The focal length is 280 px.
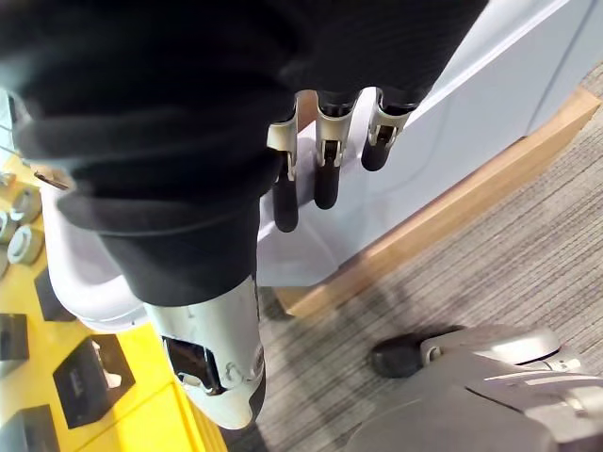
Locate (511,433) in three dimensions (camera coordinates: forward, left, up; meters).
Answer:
(0.134, -0.104, -0.094)

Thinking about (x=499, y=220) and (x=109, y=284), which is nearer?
(x=109, y=284)

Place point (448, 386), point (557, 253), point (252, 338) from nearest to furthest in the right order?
point (252, 338)
point (448, 386)
point (557, 253)

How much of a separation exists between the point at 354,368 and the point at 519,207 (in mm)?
436

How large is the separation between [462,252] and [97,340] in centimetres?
67.0

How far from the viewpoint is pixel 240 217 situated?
2.59 inches

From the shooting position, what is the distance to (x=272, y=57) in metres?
0.047

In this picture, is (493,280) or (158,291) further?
(493,280)

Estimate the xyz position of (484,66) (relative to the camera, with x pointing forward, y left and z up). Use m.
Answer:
(0.160, -0.108, 0.096)

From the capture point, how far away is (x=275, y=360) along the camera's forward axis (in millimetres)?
611

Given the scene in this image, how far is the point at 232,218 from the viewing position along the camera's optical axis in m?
0.063

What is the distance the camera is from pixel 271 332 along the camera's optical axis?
0.631 m

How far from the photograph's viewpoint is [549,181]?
20.81 inches

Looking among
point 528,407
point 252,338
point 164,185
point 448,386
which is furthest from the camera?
point 448,386

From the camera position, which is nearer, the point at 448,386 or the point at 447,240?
the point at 448,386

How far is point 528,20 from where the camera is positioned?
14.7cm

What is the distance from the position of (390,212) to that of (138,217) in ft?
0.999

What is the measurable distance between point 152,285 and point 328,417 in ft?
1.950

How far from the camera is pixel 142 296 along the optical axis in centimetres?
7.2

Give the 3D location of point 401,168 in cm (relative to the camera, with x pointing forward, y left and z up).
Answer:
(22.3, -8.5, 5.4)

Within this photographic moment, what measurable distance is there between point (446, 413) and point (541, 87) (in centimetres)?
26.0

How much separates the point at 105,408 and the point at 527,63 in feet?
2.071

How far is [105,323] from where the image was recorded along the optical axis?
0.604 feet
